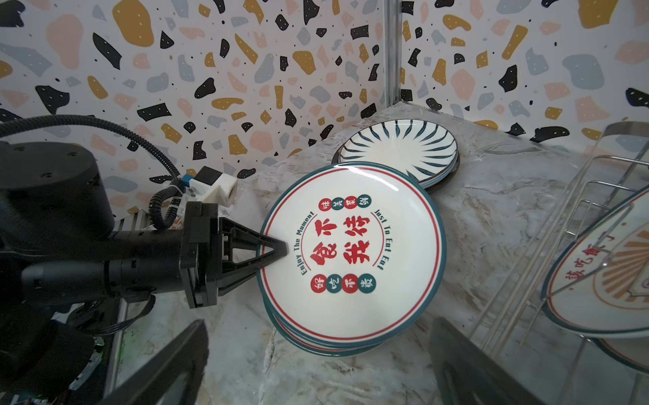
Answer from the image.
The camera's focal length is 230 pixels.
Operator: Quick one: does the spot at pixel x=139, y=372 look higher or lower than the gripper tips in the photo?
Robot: lower
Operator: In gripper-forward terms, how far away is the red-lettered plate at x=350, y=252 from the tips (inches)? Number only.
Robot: 5.8
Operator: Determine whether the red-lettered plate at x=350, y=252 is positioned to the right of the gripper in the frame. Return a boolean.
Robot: true
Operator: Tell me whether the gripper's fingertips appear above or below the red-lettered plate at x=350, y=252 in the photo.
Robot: below
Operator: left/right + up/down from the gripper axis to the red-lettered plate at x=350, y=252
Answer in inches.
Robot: right: 1.5, down: 3.1
